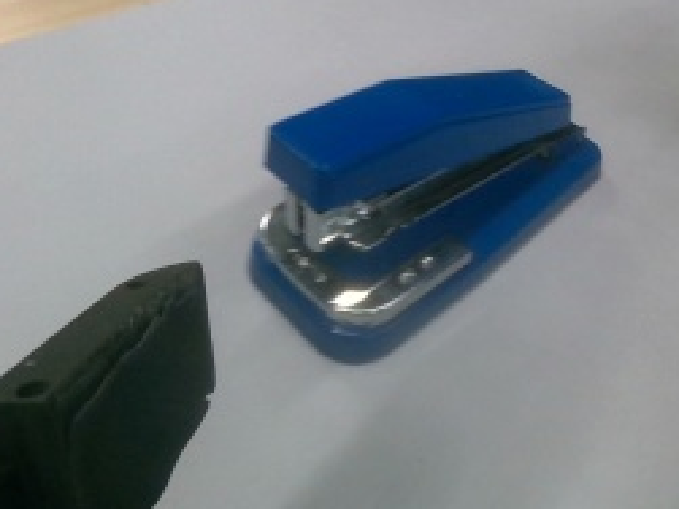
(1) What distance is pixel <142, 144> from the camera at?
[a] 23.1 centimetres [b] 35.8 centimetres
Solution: [a]
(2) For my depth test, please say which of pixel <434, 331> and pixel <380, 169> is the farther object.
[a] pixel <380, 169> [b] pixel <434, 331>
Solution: [b]
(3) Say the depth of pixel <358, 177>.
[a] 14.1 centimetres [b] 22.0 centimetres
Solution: [a]
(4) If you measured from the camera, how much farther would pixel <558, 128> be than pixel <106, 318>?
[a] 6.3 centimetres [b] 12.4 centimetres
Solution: [b]
